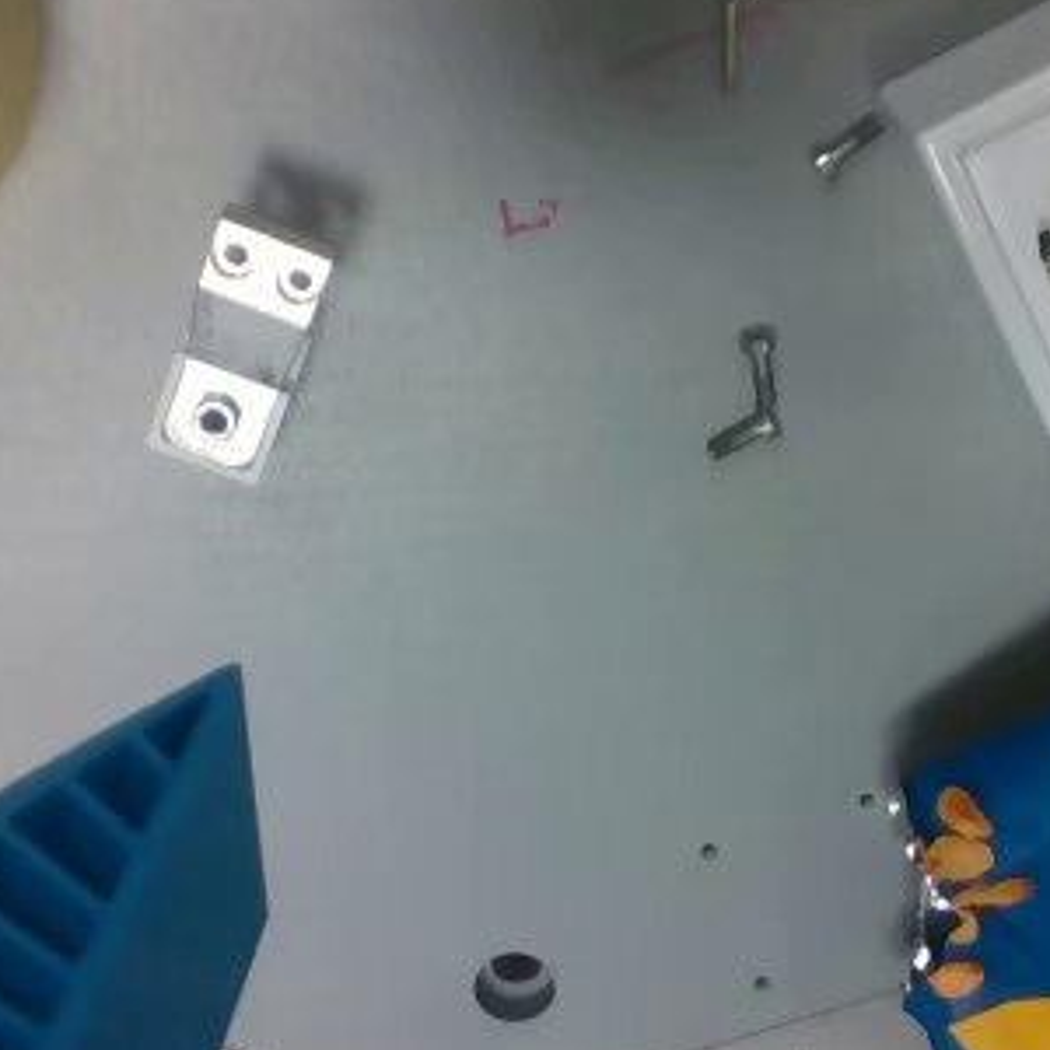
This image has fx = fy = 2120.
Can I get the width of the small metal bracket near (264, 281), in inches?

0.9 inches

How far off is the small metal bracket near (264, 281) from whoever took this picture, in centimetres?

39.2 centimetres

